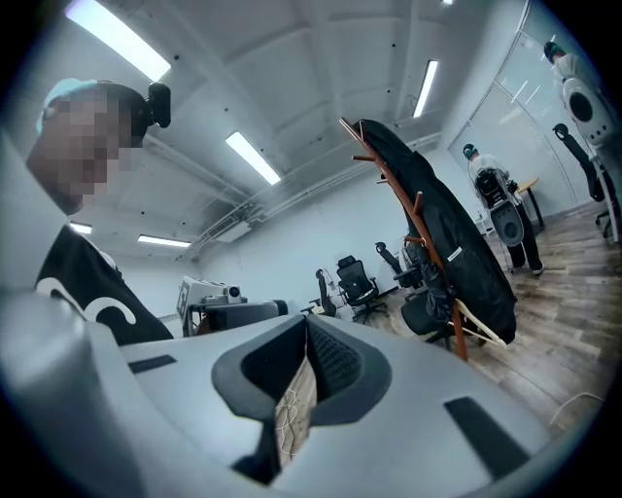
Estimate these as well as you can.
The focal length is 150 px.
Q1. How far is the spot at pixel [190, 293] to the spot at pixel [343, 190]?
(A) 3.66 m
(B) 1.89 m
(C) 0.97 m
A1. A

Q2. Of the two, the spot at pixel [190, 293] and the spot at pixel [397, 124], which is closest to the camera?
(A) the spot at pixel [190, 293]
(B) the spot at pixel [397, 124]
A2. A

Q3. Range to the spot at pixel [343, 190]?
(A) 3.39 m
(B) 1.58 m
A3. A

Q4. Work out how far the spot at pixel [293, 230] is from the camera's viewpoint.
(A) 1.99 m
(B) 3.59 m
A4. B

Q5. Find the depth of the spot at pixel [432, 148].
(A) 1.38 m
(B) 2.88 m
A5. B

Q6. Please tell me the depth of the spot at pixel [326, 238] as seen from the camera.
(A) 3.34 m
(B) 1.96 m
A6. A

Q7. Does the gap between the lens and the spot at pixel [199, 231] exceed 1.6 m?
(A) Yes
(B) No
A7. A

